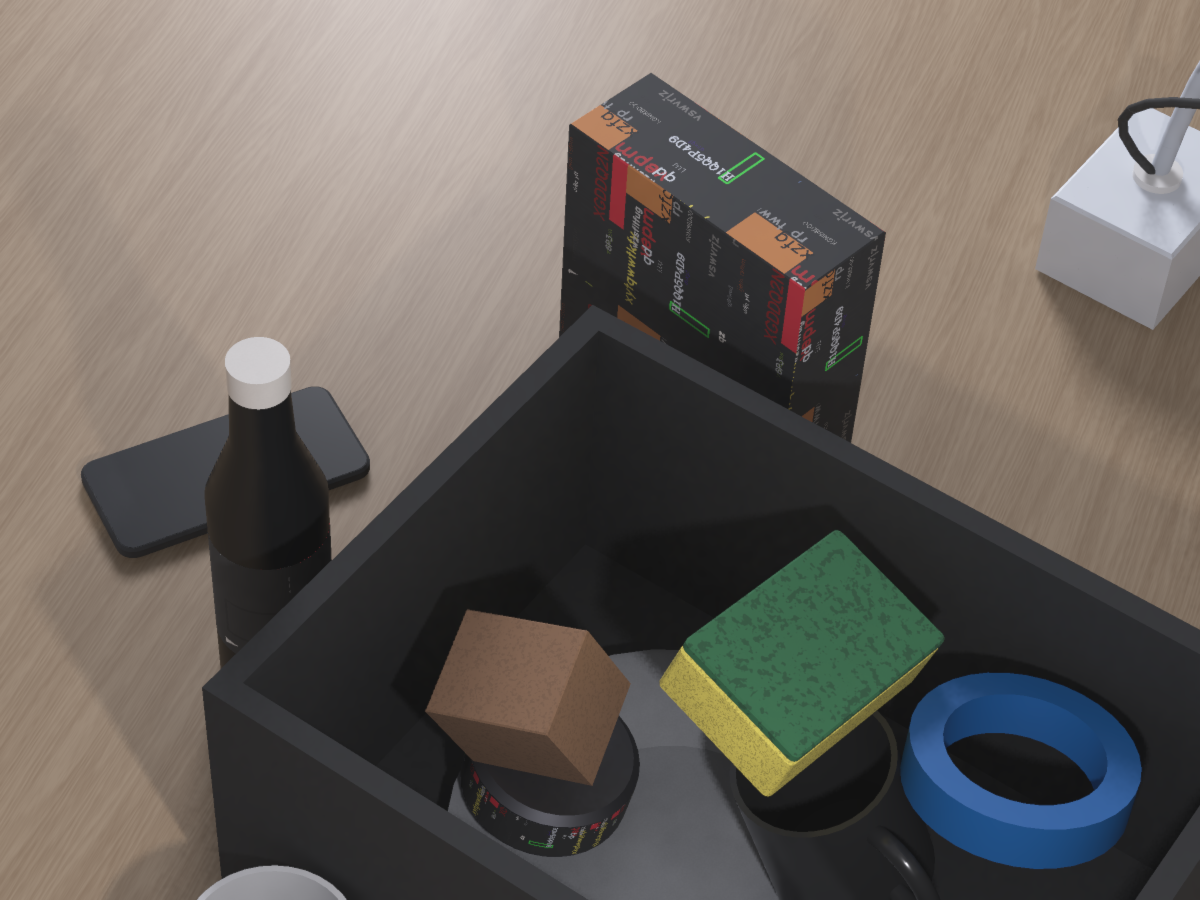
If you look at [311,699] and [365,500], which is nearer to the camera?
[311,699]

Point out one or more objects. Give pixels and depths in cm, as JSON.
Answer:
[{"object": "bottle", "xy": [262, 499], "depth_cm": 133.6}]

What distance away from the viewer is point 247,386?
1.289 meters

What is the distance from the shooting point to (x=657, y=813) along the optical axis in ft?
4.626

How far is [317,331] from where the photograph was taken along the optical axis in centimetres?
163.1

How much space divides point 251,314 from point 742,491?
1.203 ft

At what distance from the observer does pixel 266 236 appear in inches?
66.18

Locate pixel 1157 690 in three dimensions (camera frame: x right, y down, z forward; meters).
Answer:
(0.261, 0.113, 1.319)

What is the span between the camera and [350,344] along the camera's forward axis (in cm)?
162.5

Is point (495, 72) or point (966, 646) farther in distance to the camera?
point (495, 72)

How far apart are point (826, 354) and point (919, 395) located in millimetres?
179

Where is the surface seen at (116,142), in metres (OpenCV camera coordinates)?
(-0.297, -0.189, 1.730)

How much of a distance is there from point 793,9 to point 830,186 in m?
0.169

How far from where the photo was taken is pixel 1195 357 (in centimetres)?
164.8

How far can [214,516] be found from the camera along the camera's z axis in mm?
1353

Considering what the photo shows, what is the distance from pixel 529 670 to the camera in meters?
1.309

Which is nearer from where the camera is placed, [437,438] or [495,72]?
[437,438]

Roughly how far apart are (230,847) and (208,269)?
443mm
